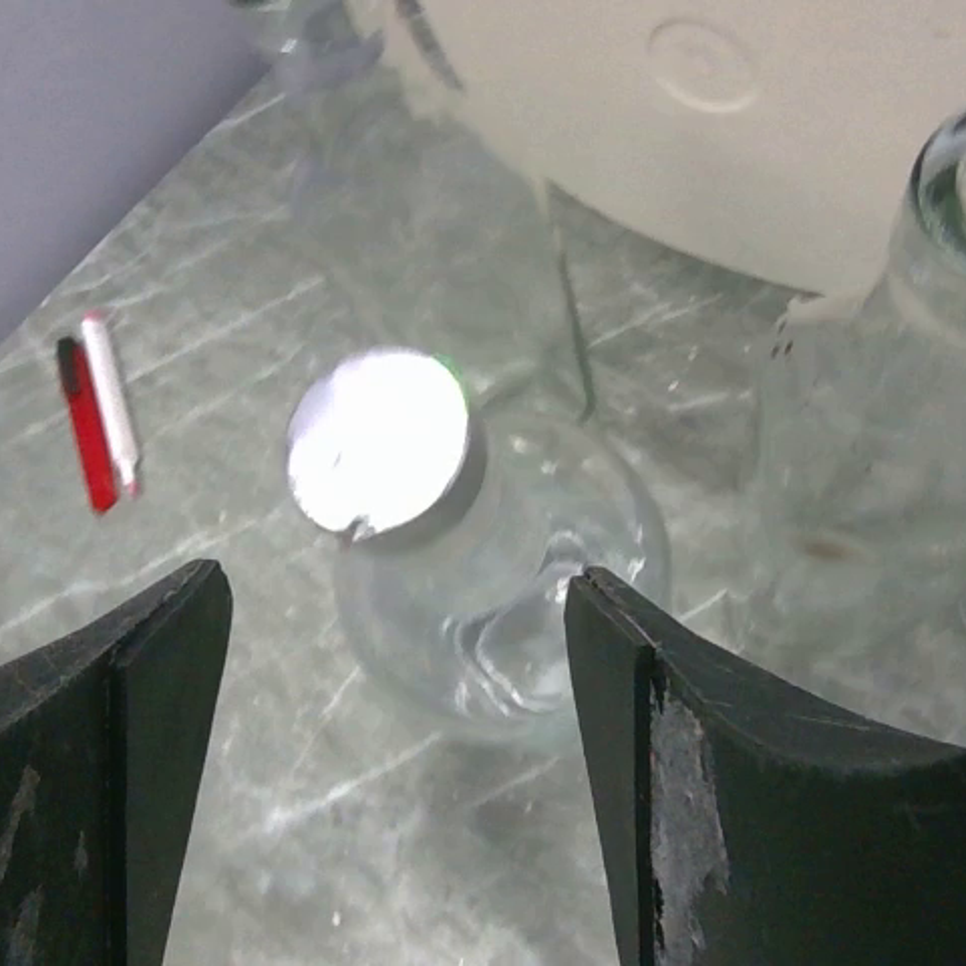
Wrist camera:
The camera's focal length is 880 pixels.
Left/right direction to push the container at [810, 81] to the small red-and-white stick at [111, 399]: left.
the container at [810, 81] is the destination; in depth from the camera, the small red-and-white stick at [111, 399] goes closer
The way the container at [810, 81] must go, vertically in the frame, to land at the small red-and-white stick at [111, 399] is down.
